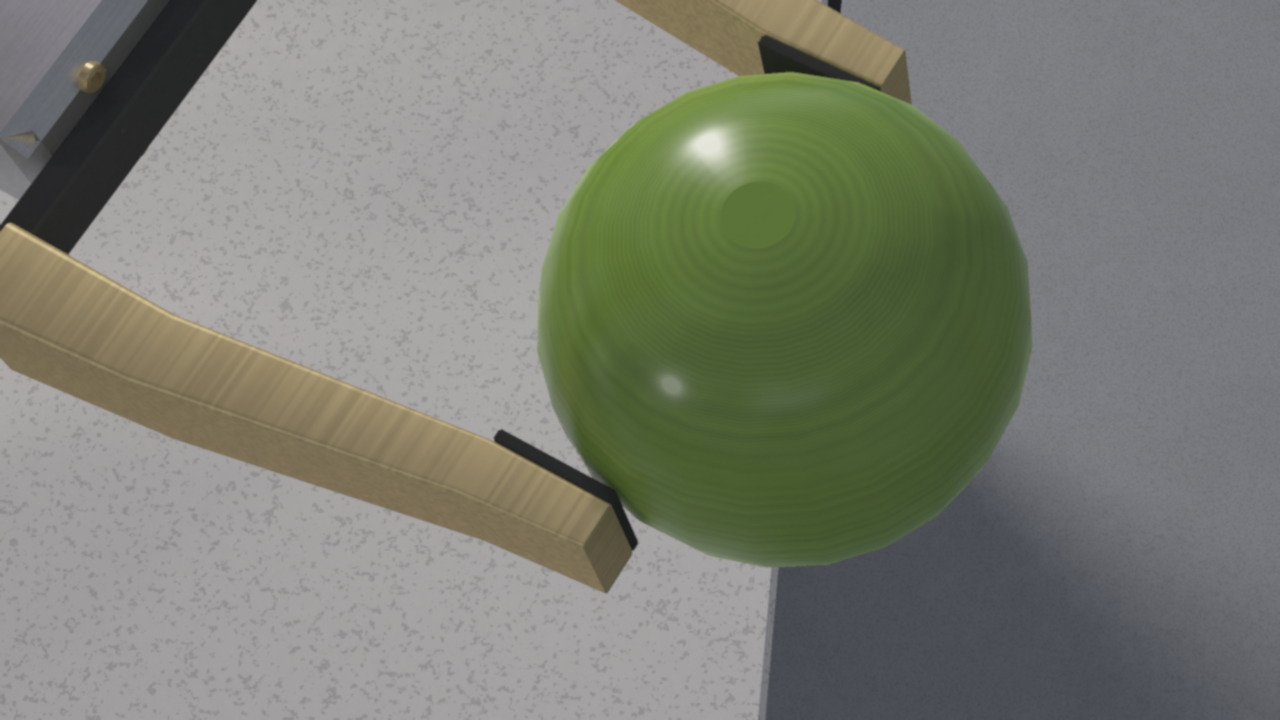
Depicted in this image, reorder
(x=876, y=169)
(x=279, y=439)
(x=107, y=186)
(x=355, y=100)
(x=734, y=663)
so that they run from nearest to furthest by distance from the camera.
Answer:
1. (x=876, y=169)
2. (x=279, y=439)
3. (x=107, y=186)
4. (x=734, y=663)
5. (x=355, y=100)

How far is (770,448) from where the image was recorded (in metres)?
0.34

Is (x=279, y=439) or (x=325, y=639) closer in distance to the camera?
(x=279, y=439)

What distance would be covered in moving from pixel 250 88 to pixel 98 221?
0.07 meters

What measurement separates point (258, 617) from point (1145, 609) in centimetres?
82.5

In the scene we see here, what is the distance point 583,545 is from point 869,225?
0.06 metres

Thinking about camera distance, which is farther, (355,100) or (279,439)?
(355,100)

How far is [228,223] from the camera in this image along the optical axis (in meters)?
0.78

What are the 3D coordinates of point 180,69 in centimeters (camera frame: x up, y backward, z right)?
(4.6, -41.0, -7.3)

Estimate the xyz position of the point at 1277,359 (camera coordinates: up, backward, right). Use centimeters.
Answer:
(0.0, -152.7, 37.5)

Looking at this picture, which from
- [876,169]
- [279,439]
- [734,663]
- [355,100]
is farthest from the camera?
[355,100]

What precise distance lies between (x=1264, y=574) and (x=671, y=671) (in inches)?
32.36

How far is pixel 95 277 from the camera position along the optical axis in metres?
0.38

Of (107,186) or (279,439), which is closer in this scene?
(279,439)

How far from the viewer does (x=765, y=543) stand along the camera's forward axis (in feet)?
1.16

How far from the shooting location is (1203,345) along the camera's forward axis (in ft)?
5.03

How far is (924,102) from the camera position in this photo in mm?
1632

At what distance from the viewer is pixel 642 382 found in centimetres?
34.4

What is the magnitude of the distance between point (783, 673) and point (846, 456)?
108.3 cm

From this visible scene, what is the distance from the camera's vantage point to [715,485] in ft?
1.14

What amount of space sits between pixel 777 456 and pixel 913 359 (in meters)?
0.02

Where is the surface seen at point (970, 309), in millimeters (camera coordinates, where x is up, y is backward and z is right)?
(7, -345, 44)

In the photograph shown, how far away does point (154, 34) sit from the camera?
1.336ft
